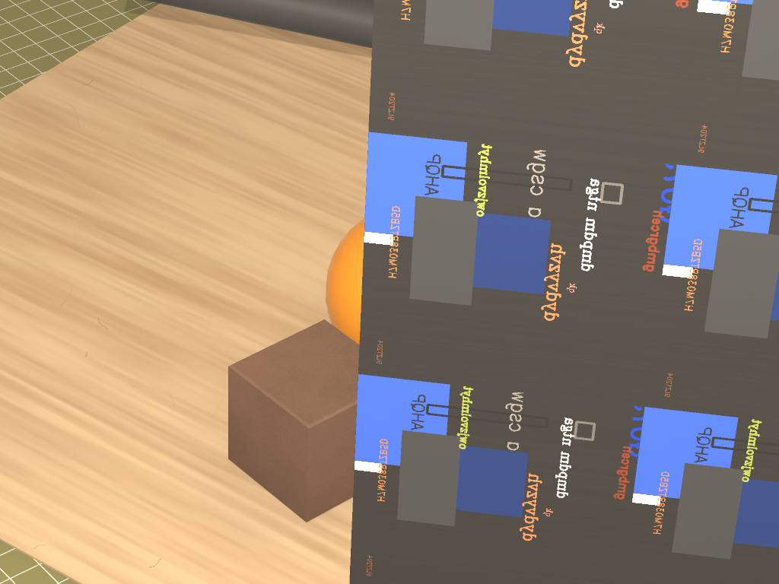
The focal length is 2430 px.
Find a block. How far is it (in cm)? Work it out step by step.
Position in the image: (297, 418)
Edges: (293, 334), (293, 511)
Size in the image = 511 - 334 = 177 px
Physical size ~ 6.2 cm
Depth = focal length * physical size / size in the image = 2430 * 6.2 / 177 = 85.1 cm
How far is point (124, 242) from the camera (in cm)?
97.3
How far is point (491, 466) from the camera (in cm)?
69.7
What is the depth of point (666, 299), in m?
0.655
